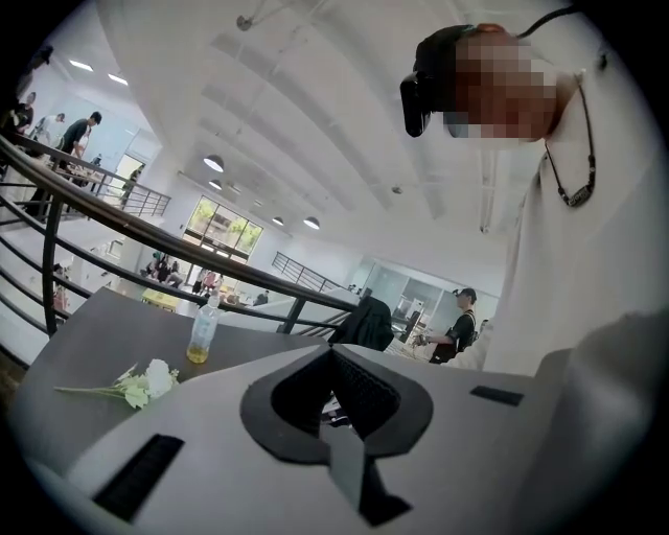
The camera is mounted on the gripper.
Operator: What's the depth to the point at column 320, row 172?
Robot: The point at column 320, row 172 sits about 4.14 m away.
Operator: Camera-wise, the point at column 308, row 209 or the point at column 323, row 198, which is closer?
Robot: That would be the point at column 323, row 198.
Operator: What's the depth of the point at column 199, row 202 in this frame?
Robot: It's about 5.09 m away.
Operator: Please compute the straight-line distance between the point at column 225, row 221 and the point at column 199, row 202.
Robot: Around 1.36 m.
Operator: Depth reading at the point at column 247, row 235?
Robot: Looks like 6.48 m.
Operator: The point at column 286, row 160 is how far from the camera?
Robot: I'd estimate 3.86 m.
